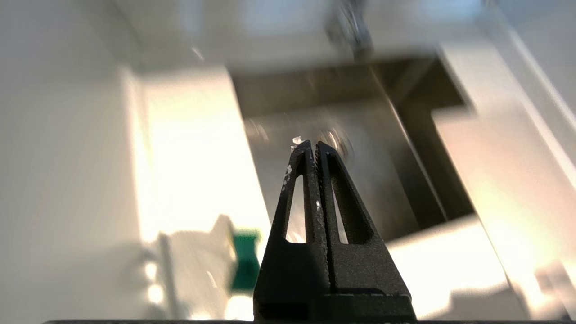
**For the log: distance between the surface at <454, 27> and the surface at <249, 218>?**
They're about 73.7 centimeters apart.

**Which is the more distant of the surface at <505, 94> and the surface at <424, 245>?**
The surface at <505, 94> is further.

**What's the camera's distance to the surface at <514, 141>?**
That's 64.4 centimeters.

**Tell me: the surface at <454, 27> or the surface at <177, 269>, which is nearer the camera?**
The surface at <177, 269>, by the look of it.

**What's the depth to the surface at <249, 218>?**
Roughly 43.6 centimeters from the viewpoint.

